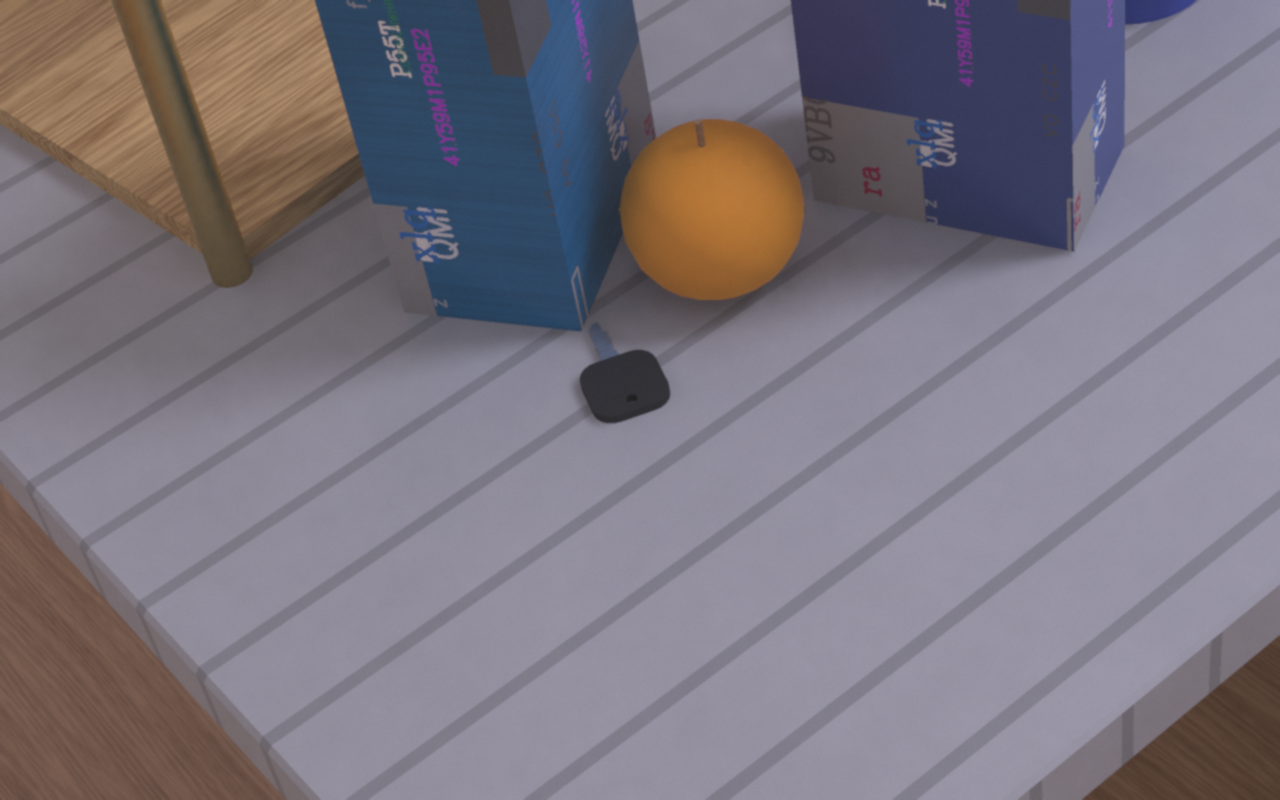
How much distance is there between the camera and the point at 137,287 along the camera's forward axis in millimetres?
899

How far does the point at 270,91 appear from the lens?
0.95 m

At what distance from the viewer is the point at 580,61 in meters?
0.82

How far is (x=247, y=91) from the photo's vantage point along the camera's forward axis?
95.5 centimetres

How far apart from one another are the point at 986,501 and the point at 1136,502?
0.05 metres

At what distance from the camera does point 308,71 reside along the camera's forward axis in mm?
958

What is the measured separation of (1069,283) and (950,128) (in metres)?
0.07

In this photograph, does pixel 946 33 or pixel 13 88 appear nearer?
pixel 946 33

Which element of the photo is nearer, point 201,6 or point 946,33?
point 946,33

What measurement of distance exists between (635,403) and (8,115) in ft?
1.02

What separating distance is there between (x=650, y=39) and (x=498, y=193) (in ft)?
0.57

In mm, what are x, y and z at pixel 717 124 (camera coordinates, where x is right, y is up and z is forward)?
(26, 93, 829)

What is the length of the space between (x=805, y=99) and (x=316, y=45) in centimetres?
22.6

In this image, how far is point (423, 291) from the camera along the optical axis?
2.812 feet

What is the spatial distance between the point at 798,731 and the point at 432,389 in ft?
0.65

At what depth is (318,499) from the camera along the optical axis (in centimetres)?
81.2

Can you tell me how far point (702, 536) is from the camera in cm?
77.7

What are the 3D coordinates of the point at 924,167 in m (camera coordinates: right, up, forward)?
(0.098, 0.080, 0.845)

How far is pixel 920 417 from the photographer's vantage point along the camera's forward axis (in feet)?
2.62

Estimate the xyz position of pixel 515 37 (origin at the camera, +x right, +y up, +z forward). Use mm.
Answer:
(-39, 112, 758)

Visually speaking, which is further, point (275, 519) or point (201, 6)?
point (201, 6)
